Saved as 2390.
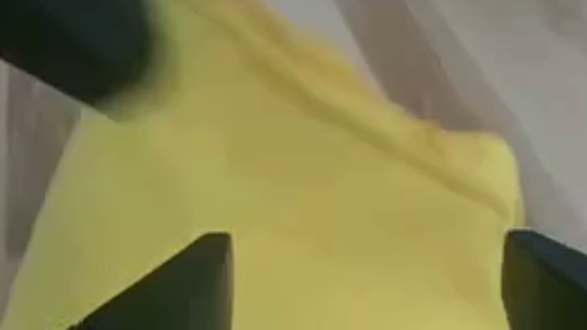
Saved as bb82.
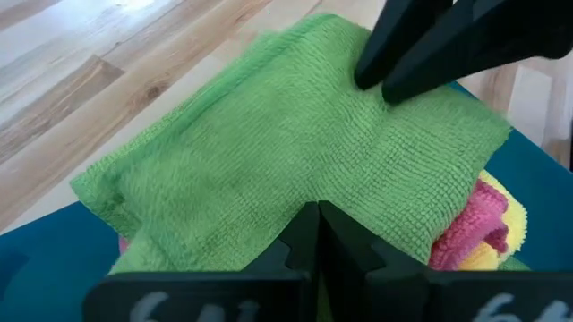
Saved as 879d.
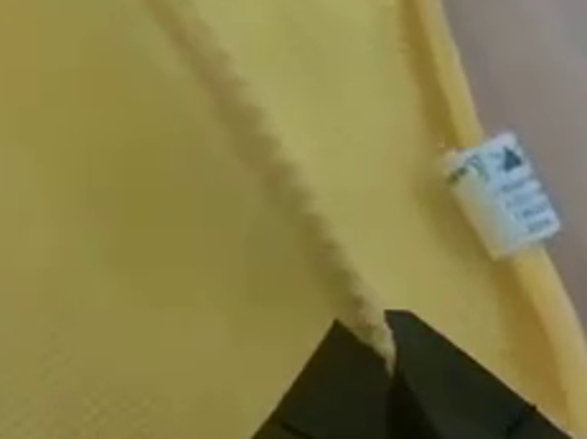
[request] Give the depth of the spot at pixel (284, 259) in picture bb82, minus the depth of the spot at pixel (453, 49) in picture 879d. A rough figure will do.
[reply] -10 cm
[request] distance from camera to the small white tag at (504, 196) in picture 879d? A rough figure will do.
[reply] approx. 15 cm
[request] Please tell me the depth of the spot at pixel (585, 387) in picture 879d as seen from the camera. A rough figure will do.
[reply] approx. 16 cm
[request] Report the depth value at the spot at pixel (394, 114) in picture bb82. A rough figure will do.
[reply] approx. 12 cm
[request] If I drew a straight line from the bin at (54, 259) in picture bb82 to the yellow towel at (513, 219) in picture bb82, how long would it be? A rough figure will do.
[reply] approx. 24 cm
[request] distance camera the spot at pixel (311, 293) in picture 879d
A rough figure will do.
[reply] approx. 14 cm
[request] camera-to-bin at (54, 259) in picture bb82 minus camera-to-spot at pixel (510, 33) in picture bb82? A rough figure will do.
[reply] approx. 6 cm
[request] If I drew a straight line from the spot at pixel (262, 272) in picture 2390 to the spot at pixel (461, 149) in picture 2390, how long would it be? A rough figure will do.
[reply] approx. 8 cm
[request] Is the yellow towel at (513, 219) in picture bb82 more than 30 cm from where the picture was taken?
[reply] no
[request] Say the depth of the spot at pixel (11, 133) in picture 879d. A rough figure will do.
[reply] approx. 13 cm
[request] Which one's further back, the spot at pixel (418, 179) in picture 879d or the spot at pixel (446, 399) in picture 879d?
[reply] the spot at pixel (418, 179) in picture 879d
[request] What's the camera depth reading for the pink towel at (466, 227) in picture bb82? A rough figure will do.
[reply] approx. 10 cm
